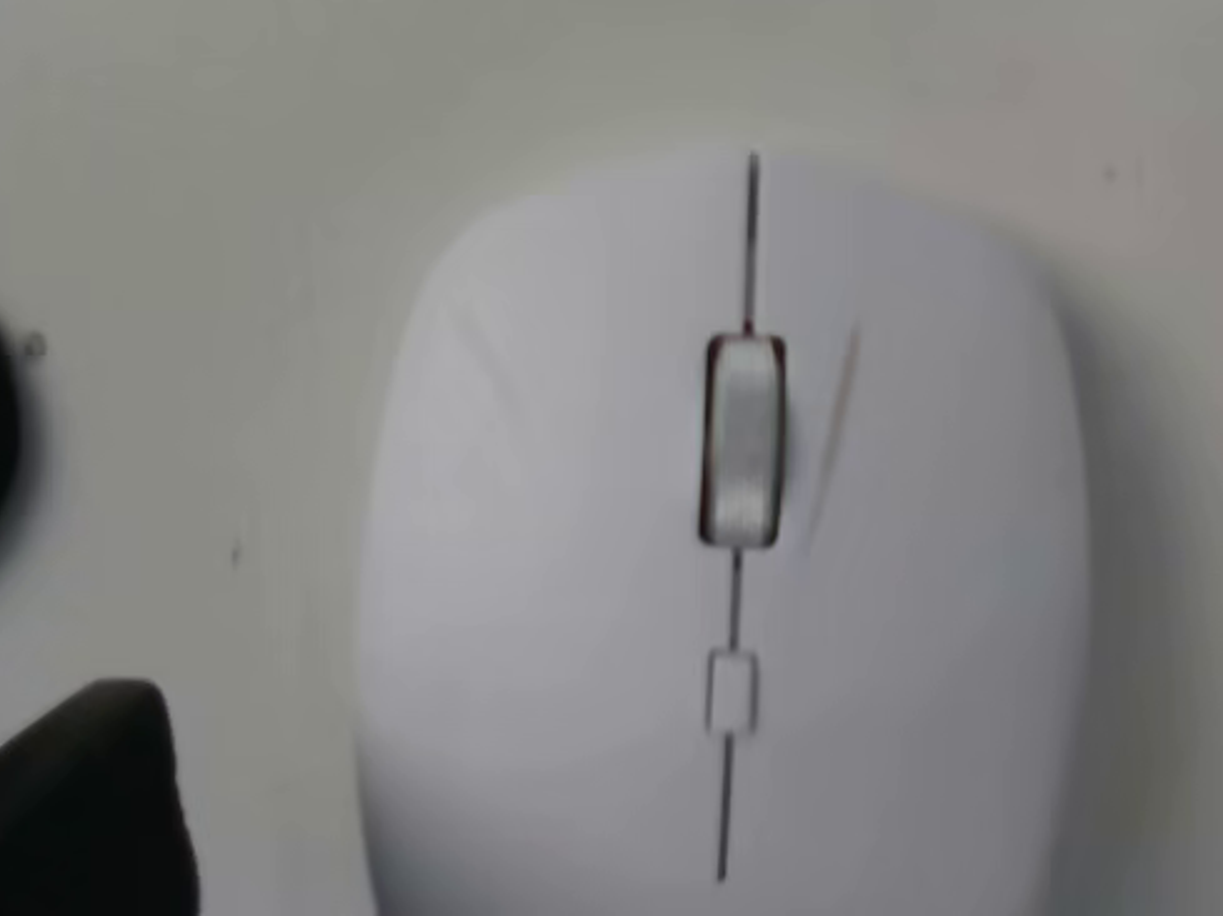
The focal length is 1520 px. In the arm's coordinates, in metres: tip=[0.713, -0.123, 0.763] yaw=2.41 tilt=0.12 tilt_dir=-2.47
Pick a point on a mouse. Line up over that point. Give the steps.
Mouse: pixel (726, 544)
Going straight down, the gripper lands at: (767, 696)
Offset right in the picture ≈ -0.004 m
Offset up in the picture ≈ 0.013 m
Picture right, in the arm's axes = (cos(yaw), sin(yaw)) = (cos(2.41), sin(2.41)) = (-0.744, 0.668)
Picture up, in the arm's axes = (-sin(yaw), cos(yaw)) = (-0.668, -0.744)
Move = offset right × picture right + offset up × picture up = -0.004 × (-0.744, 0.668) + 0.013 × (-0.668, -0.744) = (-0.006, -0.012) m
Target = tip + move = (0.713, -0.123) + (-0.006, -0.012) = (0.707, -0.135) m
Distance to move = √((-0.006)² + (-0.012)²) = 0.013 m
Lined up before moving (within 0.02 m)? 0.013 < 0.02, so yes
